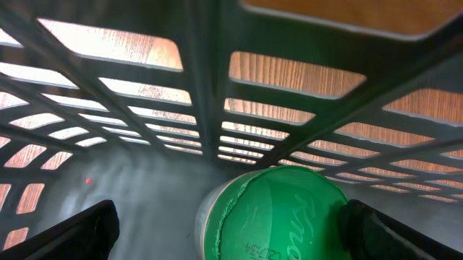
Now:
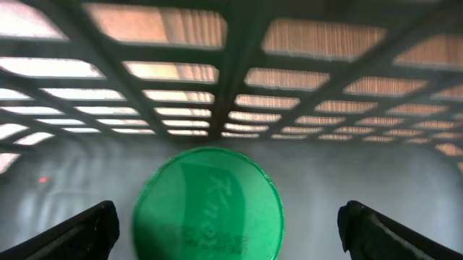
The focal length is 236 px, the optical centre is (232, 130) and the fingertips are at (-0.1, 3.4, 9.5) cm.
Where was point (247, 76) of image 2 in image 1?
[341, 127]
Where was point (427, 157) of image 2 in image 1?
out of view
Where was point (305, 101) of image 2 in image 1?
[386, 155]
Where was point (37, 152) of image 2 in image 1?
[88, 153]
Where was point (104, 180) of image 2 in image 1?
[145, 190]
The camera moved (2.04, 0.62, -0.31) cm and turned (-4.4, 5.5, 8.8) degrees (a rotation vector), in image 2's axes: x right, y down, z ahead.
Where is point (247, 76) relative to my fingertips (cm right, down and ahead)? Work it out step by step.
Same point in image 1: (341, 127)
Lens distortion: small
Corrected for the turn = (341, 127) rotated by (4.4, -5.5, -8.8) degrees = (312, 95)
Disparity in x = 312 - 247 = 65 px
Pixels from centre = 312 - 232 = 80 px
Depth = (focal length * move right - pixels from centre * move ahead) / disparity = (236 * 2.04 - 80 * (-0.31)) / 65 = (481.44 - (-24.8)) / 65 = 506.24 / 65 = 7.8 cm
Right of the camera = (x - centre x) * depth / focal length = (247 - 232) * 7.8 / 236 = 0.5 cm
Down from the camera = (y - centre y) * depth / focal length = (76 - 130) * 7.8 / 236 = -1.8 cm
From the fingertips = (right, down, depth) - fingertips = (0.5, -1.8, 7.8) - (-0.1, 3.4, 9.5) = (0.6, -5.2, -1.7) cm
If I closed now, would that point be between the fingertips? no
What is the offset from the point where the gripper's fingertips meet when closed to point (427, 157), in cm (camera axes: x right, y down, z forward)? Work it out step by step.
Same point in image 1: out of view, so can't triangulate
Estimated depth: about 20.5 cm
Right of the camera: about 17.2 cm
Down from the camera: about 2.4 cm
From the fingertips = (right, down, depth) - fingertips = (17.2, 2.4, 20.5) - (-0.1, 3.4, 9.5) = (17.3, -1.0, 11.0) cm
If I closed now, would that point be between the fingertips? no
